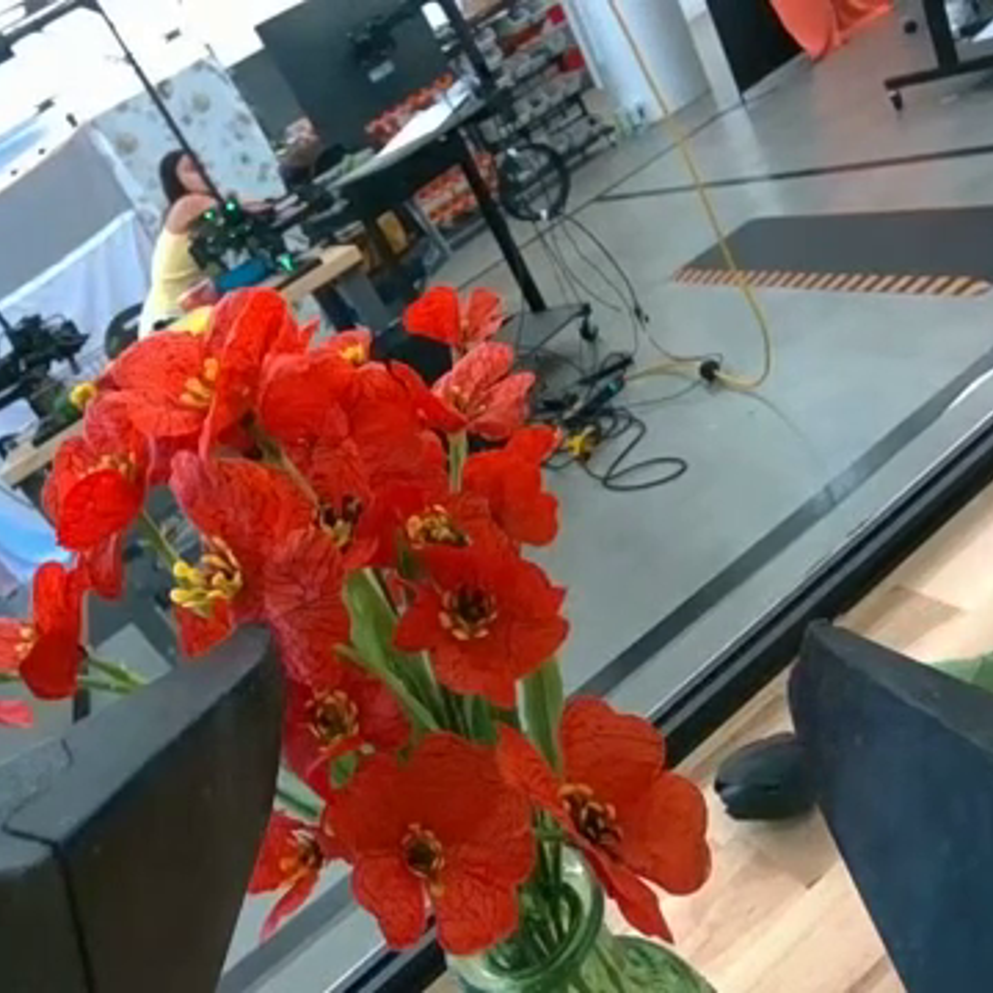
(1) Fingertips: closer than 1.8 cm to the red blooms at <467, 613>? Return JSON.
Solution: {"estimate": false}
